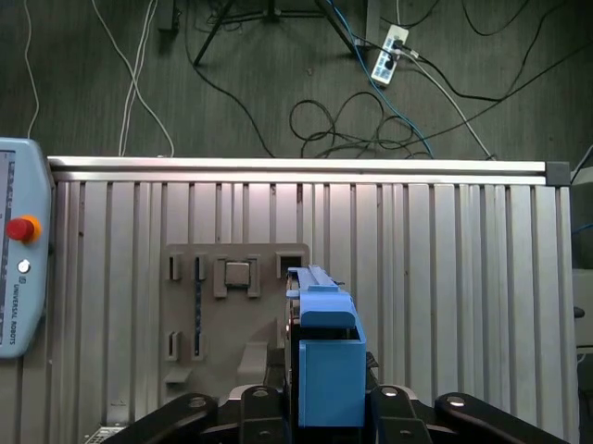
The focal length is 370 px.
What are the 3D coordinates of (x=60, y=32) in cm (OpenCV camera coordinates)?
(-90.4, -75.0, 140.5)

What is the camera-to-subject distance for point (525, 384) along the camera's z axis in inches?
21.52

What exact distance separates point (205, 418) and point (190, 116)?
1431mm

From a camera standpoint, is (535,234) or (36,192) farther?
(535,234)

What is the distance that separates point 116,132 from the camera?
4.553 ft

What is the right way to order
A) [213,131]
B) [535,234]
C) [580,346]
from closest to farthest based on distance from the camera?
[535,234] → [580,346] → [213,131]

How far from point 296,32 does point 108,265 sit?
1.241 m

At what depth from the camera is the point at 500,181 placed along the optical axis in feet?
1.842

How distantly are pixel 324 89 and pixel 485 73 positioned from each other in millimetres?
650

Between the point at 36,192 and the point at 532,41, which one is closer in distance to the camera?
the point at 36,192

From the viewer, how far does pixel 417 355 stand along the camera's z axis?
0.543 metres

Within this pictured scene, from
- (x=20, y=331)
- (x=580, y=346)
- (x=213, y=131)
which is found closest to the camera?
(x=20, y=331)

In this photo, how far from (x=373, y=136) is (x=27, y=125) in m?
1.324

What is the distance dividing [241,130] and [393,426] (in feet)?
4.570

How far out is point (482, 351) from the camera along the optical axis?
0.547 meters

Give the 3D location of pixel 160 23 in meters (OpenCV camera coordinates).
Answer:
(-0.499, -0.758, 1.358)

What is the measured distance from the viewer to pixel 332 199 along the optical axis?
1.813 ft

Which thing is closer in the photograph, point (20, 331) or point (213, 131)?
point (20, 331)

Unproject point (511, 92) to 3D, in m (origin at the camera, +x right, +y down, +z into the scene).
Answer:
(0.873, -0.539, 1.459)

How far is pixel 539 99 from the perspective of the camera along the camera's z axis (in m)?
1.463

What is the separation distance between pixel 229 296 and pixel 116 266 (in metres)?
0.171

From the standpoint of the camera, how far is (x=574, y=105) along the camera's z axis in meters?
1.468

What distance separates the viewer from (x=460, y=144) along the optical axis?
4.710 feet
